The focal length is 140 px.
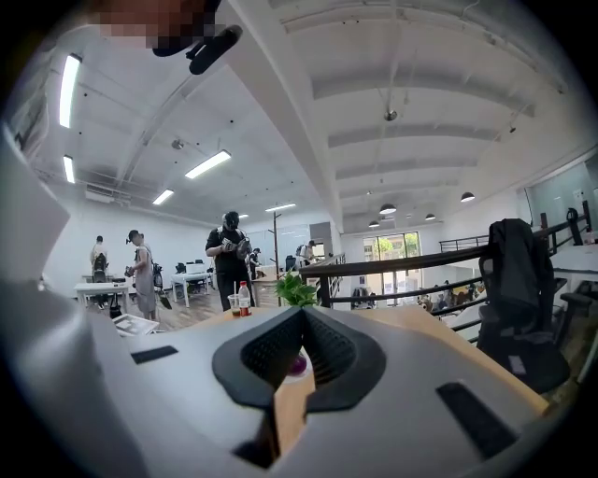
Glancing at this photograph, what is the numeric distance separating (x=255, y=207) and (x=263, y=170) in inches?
97.41

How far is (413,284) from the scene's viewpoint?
5.279 metres

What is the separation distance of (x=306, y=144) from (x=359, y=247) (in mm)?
5371

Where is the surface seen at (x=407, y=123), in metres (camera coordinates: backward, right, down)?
(-2.098, 2.198, -2.400)

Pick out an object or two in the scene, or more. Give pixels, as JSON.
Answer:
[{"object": "eggplant", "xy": [296, 364]}]

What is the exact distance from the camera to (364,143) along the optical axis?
2822mm

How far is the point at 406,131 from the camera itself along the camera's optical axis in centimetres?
229.9

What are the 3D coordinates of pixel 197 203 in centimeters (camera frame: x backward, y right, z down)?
(-507.1, -449.7, -138.7)

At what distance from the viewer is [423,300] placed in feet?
13.221

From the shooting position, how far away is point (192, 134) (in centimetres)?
202.6

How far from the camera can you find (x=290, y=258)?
5460 mm

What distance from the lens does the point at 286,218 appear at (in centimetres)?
576.5

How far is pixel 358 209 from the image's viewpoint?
18.501ft

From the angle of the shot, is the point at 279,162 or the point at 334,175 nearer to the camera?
the point at 279,162

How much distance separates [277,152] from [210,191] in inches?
120.67

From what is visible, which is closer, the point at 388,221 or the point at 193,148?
the point at 193,148

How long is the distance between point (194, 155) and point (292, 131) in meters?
3.191

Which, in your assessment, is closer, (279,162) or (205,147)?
(205,147)
